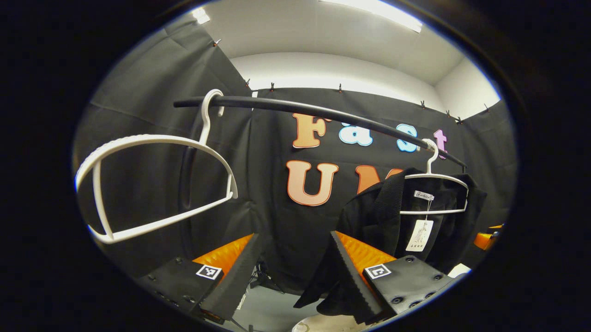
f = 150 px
Is pixel 245,201 more than 2000 mm from where the picture was taken?
a. Yes
b. No
Answer:
b
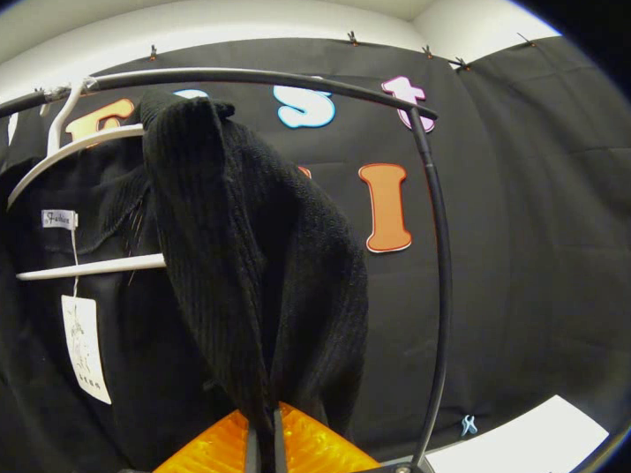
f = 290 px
Is pixel 165,349 more than 83 mm from where the picture was taken?
a. Yes
b. No
Answer:
a
